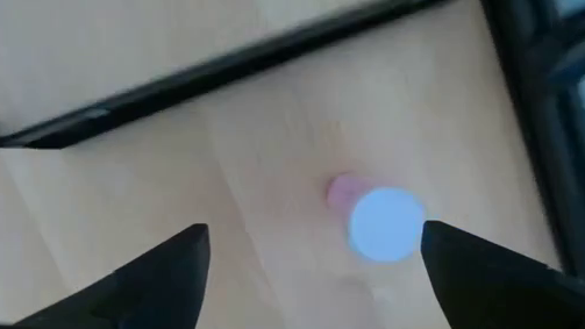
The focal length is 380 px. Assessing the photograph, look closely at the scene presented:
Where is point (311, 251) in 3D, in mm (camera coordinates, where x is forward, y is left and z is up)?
(194, -9, -45)

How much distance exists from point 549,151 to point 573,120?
0.056 feet

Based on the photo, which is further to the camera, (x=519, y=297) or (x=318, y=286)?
(x=318, y=286)

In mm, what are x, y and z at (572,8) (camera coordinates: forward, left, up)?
(191, -138, 77)

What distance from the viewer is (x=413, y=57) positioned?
0.619 feet

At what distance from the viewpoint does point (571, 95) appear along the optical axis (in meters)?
0.175

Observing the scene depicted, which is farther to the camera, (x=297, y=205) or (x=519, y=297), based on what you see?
(x=297, y=205)

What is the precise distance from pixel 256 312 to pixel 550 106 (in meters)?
0.174

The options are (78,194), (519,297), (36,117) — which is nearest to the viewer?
(519,297)

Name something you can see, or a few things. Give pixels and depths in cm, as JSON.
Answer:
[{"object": "white cap", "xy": [378, 219], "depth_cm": 13.0}]

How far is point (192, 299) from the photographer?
0.298 feet

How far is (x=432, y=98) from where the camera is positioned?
0.191m

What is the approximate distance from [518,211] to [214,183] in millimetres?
159

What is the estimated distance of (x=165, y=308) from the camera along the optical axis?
0.246ft

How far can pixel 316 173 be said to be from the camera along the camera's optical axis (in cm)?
19.1

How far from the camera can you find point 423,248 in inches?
4.21

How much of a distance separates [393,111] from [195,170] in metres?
0.103

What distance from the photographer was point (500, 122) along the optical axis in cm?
19.4
